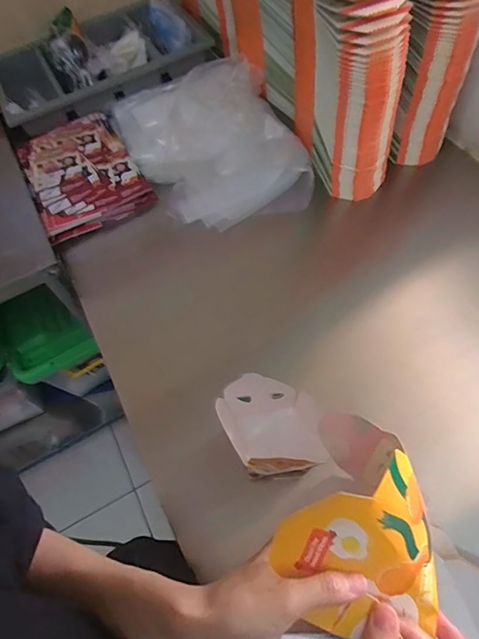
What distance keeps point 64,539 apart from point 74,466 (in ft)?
3.714

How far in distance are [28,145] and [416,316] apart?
1.031 meters

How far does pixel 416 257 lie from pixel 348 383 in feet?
1.364

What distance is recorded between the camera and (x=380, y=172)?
2.580 feet

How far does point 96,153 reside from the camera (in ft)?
2.946

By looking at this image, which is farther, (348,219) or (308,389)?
(308,389)

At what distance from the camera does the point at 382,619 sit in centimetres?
26.7

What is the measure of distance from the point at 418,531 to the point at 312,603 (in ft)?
0.281

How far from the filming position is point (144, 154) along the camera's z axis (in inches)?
34.84

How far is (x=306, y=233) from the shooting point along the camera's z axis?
921 millimetres

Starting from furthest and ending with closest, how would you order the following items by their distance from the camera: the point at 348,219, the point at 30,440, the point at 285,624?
the point at 30,440, the point at 348,219, the point at 285,624

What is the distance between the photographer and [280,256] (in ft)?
3.280

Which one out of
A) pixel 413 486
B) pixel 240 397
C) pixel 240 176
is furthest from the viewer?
pixel 240 176

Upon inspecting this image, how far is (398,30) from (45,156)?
728mm

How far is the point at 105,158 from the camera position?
2.918ft

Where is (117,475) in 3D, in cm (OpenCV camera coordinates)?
(-40.5, 51.8, 140.4)

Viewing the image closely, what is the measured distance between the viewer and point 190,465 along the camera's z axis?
1424 mm

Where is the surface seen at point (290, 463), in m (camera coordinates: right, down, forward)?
(0.060, 0.170, 0.499)

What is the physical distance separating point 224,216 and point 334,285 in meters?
0.396

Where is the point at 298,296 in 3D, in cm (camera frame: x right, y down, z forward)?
(15.7, -5.9, 111.0)

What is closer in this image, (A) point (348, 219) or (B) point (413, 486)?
(B) point (413, 486)

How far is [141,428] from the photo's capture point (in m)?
1.387

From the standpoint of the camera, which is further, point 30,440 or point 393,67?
point 30,440
